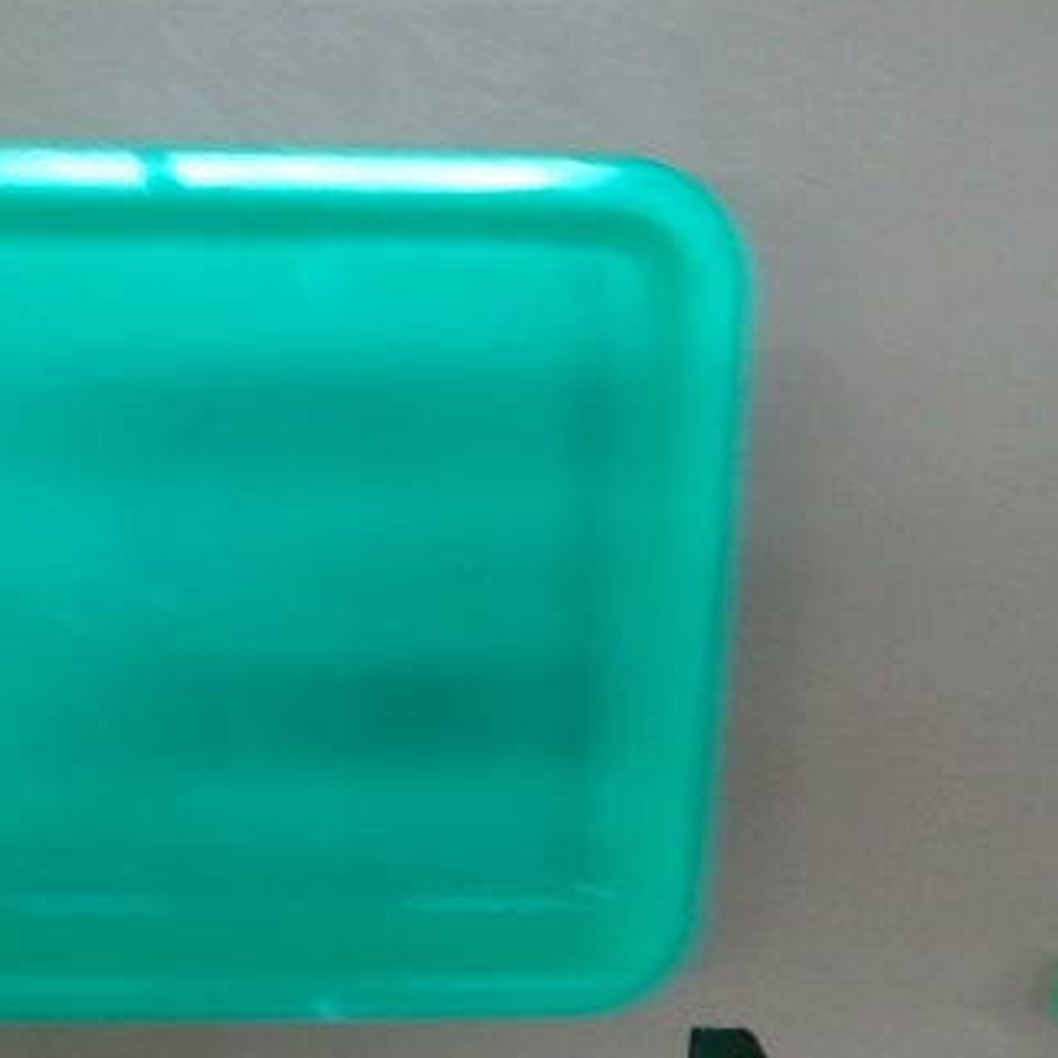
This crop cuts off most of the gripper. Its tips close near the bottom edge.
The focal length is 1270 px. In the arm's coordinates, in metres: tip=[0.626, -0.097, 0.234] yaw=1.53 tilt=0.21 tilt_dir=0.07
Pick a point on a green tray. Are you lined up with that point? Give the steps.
Green tray: pixel (149, 584)
Where the gripper would land: (343, 553)
Error right in the picture ≈ -0.060 m
Error up in the picture ≈ -0.008 m
Picture right, in the arm's axes = (cos(yaw), sin(yaw)) = (cos(1.53), sin(1.53)) = (0.041, 0.999)
Picture up, in the arm's axes = (-sin(yaw), cos(yaw)) = (-0.999, 0.041)
Move = error right · picture right + error up · picture up = -0.060 · (0.041, 0.999) + (-0.008) · (-0.999, 0.041) = (0.006, -0.060) m
Target = tip + move = (0.626, -0.097) + (0.006, -0.060) = (0.632, -0.157) m
Length of the move = √(0.006² + (-0.060)²) = 0.060 m
Lined up (within 0.02 m)? 0.060 ≥ 0.02, so no
